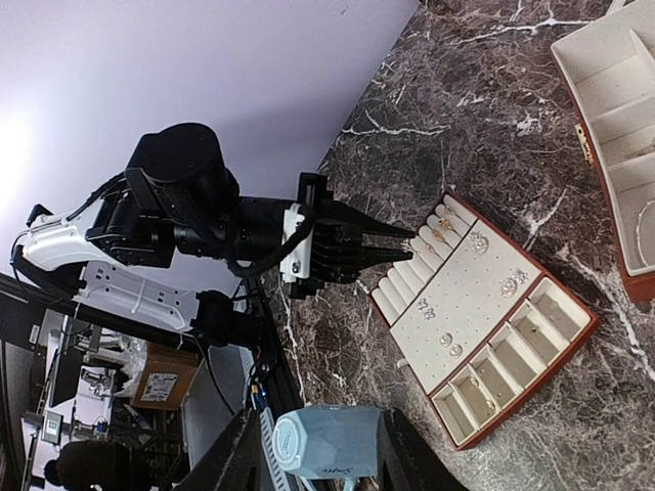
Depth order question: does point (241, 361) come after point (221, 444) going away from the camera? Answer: Yes
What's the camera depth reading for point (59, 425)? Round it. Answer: 237 centimeters
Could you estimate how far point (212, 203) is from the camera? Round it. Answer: 25 centimeters
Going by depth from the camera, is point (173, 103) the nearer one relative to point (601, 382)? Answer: No
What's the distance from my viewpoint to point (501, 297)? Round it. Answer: 26 centimeters
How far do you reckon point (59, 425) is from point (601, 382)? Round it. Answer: 376 centimeters
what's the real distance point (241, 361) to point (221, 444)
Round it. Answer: 65 centimeters
